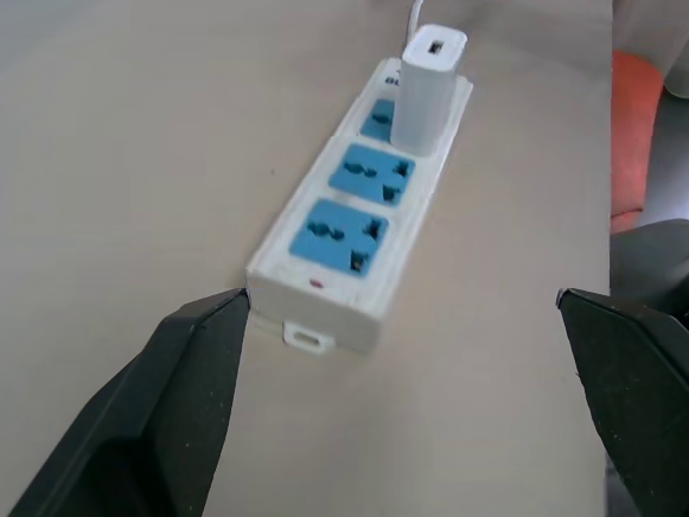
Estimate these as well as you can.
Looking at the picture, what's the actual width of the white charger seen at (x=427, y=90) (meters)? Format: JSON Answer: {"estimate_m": 0.024}
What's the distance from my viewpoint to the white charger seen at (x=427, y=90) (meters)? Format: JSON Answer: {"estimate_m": 0.199}
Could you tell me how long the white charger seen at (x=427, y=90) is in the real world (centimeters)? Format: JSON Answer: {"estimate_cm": 5.7}
